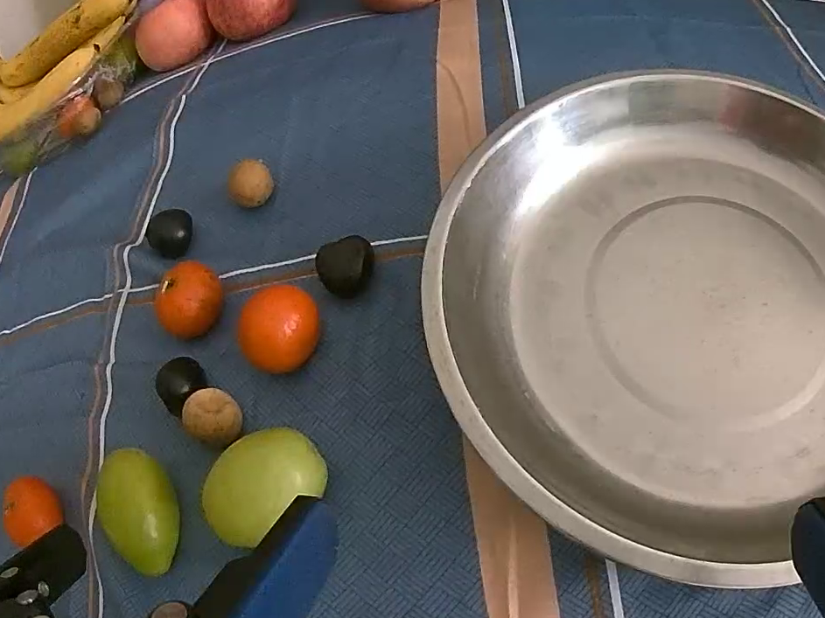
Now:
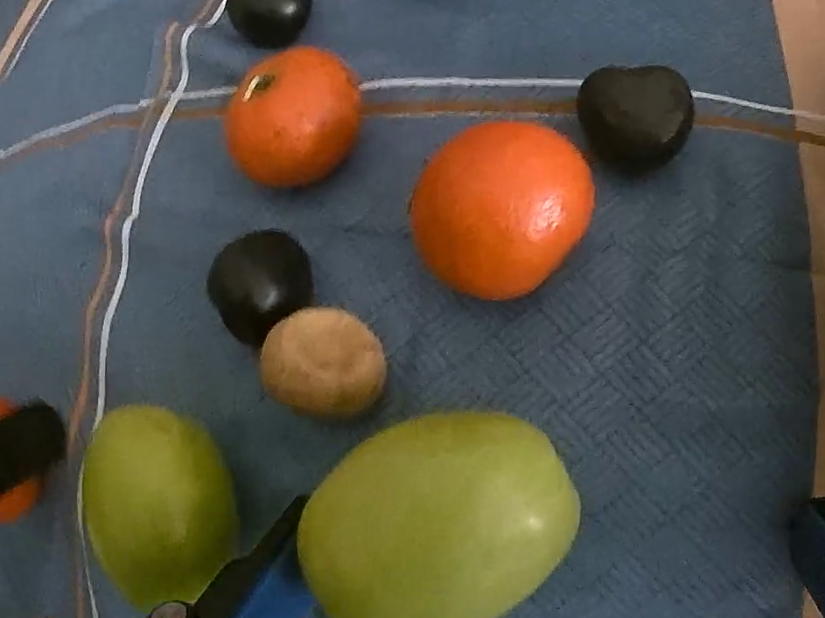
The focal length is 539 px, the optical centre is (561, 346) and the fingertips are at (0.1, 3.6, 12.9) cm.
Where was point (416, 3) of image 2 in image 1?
[246, 221]
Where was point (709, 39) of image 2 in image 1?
[396, 203]
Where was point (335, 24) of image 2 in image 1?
[205, 240]
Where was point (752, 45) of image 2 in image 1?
[422, 198]
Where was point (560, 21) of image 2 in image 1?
[316, 218]
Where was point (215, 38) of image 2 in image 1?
[142, 253]
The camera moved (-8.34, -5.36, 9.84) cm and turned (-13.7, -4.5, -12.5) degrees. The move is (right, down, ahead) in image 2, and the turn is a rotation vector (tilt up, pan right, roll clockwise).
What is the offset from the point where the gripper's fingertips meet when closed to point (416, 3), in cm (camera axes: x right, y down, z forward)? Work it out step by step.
Match in image 1: (246, 221)
Lens distortion: too large to triangulate
Estimated depth ≈ 14.0 cm
Right of the camera ≈ -4.6 cm
Down from the camera ≈ -10.8 cm
Offset = (right, down, depth) − fingertips = (-4.6, -10.8, 14.0) − (0.1, 3.6, 12.9) = (-4.7, -14.4, 1.1) cm
Would the fingertips close on that exact spot? no
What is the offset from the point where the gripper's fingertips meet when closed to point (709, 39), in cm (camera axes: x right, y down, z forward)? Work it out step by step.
Match in image 1: (396, 203)
Lens distortion: too large to triangulate
Estimated depth ≈ 13.5 cm
Right of the camera ≈ 4.3 cm
Down from the camera ≈ -9.0 cm
Offset = (right, down, depth) − fingertips = (4.3, -9.0, 13.5) − (0.1, 3.6, 12.9) = (4.2, -12.6, 0.6) cm
Would the fingertips close on that exact spot? no
